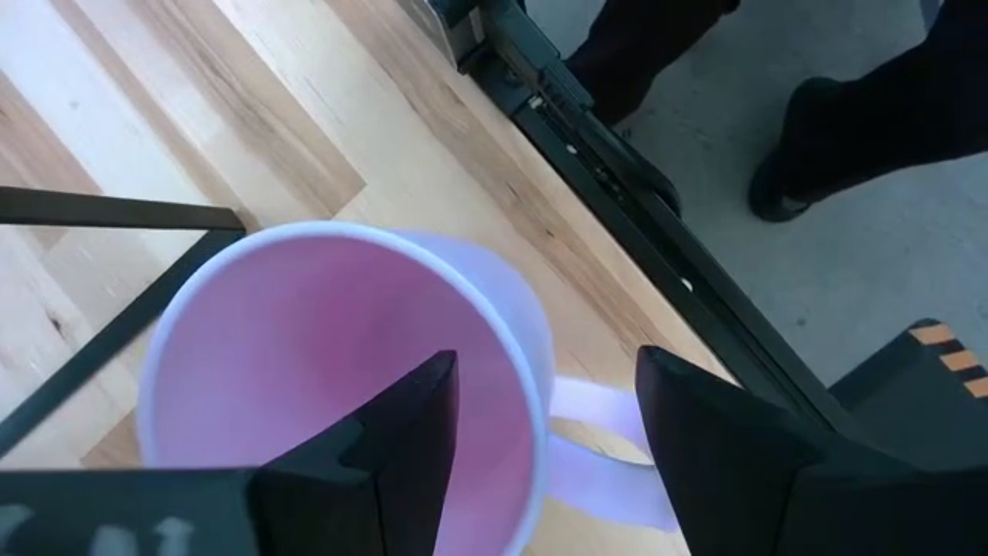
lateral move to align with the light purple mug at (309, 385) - Left by 69 millimetres
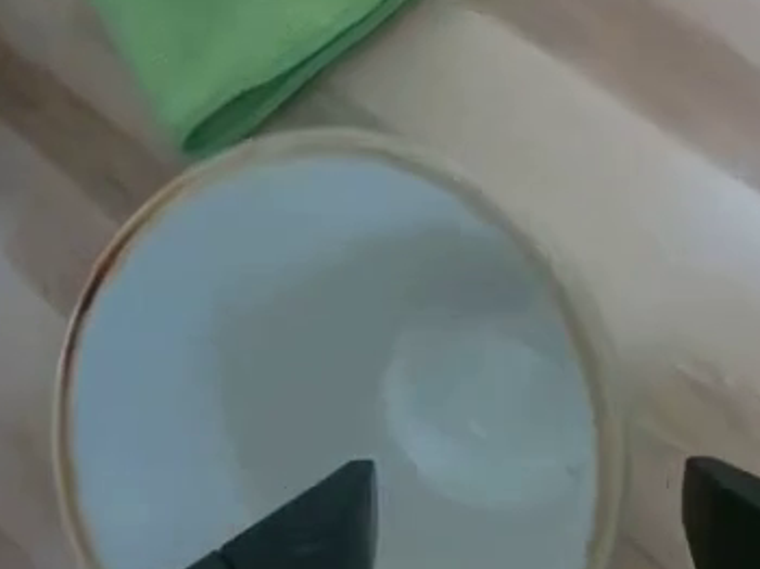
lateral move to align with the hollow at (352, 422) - Left by 43 millimetres
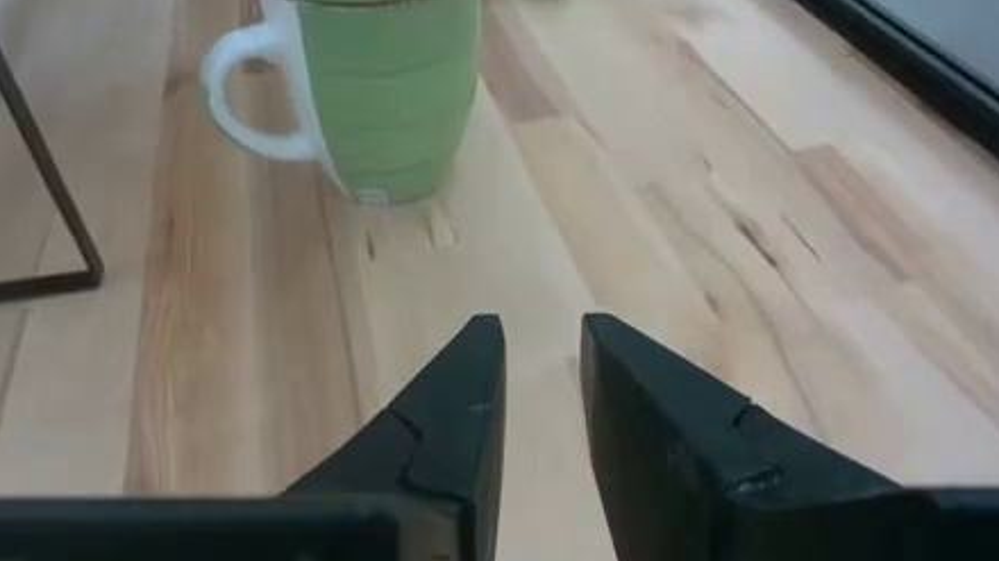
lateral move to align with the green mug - Left by 47 millimetres
